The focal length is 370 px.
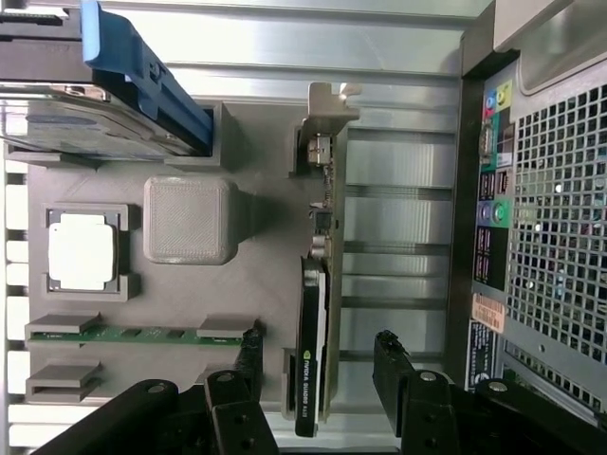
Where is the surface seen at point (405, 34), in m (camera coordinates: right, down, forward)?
(0.071, -0.137, 0.258)

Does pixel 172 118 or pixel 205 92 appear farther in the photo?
pixel 205 92

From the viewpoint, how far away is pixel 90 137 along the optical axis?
0.17 meters

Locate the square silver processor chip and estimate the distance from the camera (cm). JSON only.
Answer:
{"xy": [83, 250], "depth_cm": 24.1}

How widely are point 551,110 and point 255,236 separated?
0.18 metres

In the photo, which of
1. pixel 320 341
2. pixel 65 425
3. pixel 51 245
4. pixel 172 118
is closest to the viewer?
pixel 172 118

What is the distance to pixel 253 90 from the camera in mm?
259

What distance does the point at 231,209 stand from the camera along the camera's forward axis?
12.2 centimetres

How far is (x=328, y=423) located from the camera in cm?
27.3

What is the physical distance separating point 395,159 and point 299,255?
0.10 m

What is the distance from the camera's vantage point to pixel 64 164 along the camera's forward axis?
23.4 centimetres

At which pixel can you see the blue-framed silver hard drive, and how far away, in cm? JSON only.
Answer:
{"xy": [76, 129], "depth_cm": 15.7}

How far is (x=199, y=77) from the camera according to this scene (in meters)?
0.26

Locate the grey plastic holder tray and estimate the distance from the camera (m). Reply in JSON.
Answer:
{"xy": [256, 285], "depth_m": 0.261}

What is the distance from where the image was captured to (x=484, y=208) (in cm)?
24.0

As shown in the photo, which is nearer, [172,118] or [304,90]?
[172,118]

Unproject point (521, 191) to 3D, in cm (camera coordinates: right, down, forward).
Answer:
(11.9, -2.2, 20.1)

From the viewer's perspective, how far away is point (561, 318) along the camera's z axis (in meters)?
0.17

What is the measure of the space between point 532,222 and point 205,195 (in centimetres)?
16.6

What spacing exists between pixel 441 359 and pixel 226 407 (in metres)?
0.22

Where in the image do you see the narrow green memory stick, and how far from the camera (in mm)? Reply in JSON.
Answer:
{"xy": [142, 334], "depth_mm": 247}
